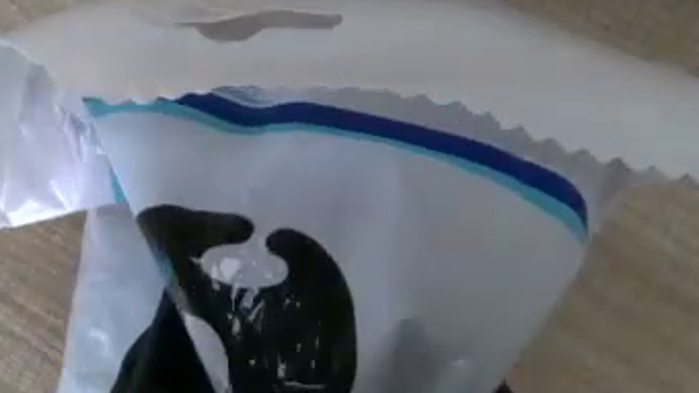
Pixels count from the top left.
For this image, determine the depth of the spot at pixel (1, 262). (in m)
0.153
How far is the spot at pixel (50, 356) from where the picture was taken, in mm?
153
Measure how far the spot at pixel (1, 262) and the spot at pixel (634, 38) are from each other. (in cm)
15.5
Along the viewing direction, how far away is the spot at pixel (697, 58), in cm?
16.3
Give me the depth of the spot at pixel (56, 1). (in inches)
6.1
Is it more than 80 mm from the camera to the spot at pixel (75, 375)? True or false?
True.
